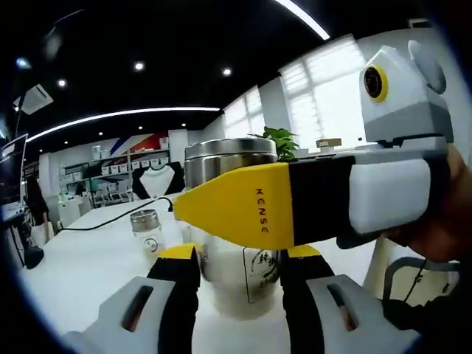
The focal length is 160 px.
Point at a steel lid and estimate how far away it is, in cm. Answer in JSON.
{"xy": [241, 145], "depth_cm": 6.7}
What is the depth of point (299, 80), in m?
2.22
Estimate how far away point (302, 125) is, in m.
2.39
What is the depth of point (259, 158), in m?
0.07
